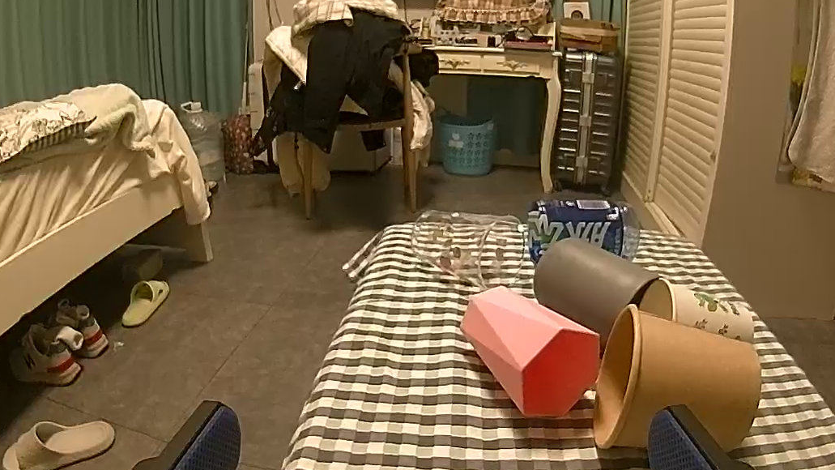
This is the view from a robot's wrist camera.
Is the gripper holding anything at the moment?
No, nothing
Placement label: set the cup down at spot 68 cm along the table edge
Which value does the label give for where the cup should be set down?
The label says the cup goes at 68 cm along the table edge.
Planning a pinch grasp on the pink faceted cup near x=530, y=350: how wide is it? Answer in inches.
2.4 inches.
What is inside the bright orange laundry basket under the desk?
The basket there is light blue, not orange
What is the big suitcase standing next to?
The white desk
